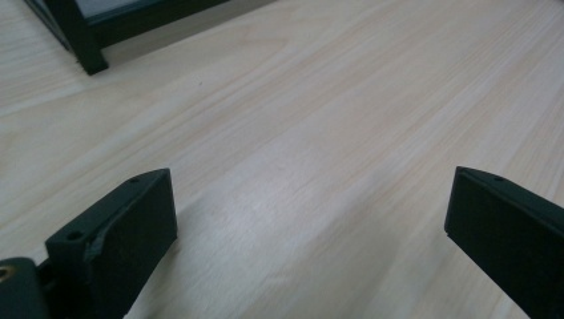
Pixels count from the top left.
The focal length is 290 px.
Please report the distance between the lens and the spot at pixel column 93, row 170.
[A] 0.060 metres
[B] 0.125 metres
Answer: [B] 0.125 metres
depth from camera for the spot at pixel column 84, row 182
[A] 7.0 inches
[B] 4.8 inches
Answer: [B] 4.8 inches
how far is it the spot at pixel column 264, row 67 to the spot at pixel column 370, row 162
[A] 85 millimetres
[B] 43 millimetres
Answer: [A] 85 millimetres
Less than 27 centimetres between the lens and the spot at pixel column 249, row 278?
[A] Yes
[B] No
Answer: [A] Yes
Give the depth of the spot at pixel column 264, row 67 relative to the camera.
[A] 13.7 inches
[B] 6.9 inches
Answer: [B] 6.9 inches
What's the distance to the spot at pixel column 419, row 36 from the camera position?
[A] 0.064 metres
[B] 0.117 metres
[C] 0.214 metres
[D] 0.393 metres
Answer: [C] 0.214 metres
